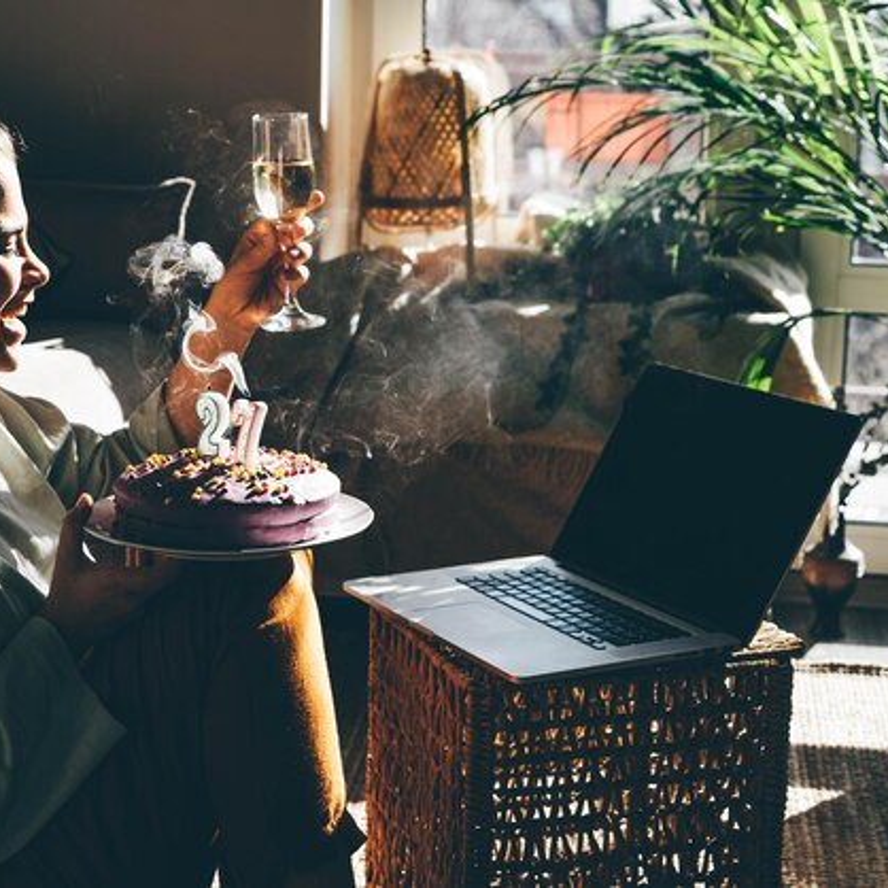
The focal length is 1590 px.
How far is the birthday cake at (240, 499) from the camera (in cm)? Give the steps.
Edge pixels: (113, 498), (338, 498)
Physical size ~ 22.0 cm
Size in the image = 338 - 113 = 225 px
Depth = focal length * physical size / size in the image = 1590 * 22.0 / 225 = 155.5 cm
